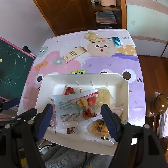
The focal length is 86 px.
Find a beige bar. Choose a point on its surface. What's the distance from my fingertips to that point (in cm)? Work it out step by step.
Where the fingertips would meet: at (77, 105), depth ~ 12.9 cm
Beige bar: at (75, 53), depth ~ 44.9 cm
Forward = object depth - fingertip depth = 44.9 - 12.9 = 32.0 cm
Right of the fingertips ~ -0.9 cm
Down from the fingertips ~ -19.0 cm
Total distance = sqrt(forward**2 + right**2 + down**2) = sqrt(32.0**2 + (-0.9)**2 + (-19.0)**2) = 37.2 cm
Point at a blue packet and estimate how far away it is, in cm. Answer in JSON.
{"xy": [116, 40], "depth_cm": 39.2}
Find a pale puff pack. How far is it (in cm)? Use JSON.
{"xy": [91, 36], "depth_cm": 45.7}
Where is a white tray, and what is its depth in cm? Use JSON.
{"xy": [43, 84], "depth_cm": 33.5}
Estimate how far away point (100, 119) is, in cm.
24.2
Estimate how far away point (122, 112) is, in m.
0.238
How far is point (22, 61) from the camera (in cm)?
70.1
